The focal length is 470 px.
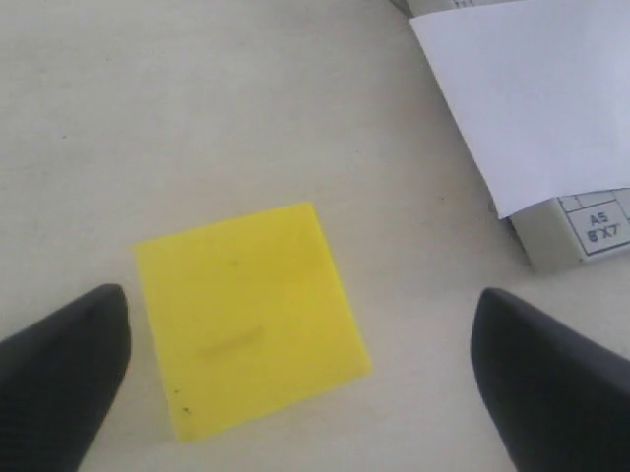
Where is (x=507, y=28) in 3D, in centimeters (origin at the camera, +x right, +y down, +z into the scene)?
(10.2, -9.6, 24.6)

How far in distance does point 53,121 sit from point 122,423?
0.452 ft

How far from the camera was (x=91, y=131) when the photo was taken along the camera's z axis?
8.80 inches

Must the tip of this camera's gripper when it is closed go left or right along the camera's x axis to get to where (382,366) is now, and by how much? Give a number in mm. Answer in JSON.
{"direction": "right", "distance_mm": 32}

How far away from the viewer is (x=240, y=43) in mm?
259

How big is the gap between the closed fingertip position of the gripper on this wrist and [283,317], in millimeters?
26

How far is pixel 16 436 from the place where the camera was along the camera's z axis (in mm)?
76

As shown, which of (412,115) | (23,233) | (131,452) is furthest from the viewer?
(412,115)

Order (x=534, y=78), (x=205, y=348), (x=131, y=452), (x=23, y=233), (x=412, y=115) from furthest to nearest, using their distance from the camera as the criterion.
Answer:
(x=412, y=115) > (x=534, y=78) > (x=23, y=233) > (x=131, y=452) > (x=205, y=348)

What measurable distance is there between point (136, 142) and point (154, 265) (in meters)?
0.100

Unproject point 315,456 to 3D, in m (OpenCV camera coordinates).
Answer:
(0.003, 0.094, 0.186)

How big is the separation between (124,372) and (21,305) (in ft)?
0.324

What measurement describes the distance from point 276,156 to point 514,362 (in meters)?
0.157

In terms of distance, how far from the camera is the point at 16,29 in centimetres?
23.8

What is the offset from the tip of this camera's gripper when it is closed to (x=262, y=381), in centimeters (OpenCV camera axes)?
(-1.3, 2.0, 1.6)

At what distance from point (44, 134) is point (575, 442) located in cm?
22.8

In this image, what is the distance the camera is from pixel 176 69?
9.66 inches

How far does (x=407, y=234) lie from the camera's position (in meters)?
0.232

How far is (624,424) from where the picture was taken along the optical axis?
0.072 meters

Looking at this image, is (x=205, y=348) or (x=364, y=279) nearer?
(x=205, y=348)

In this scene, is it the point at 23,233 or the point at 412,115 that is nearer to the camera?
the point at 23,233

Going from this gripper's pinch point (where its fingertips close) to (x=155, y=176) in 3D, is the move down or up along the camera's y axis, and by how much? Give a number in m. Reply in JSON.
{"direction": "up", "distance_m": 0.046}

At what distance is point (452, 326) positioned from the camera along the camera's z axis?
218 millimetres

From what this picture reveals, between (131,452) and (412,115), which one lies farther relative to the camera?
(412,115)

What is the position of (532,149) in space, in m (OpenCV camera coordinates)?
(0.102, -0.029, 0.217)

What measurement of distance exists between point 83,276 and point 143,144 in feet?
0.221

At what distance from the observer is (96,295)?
0.107 meters
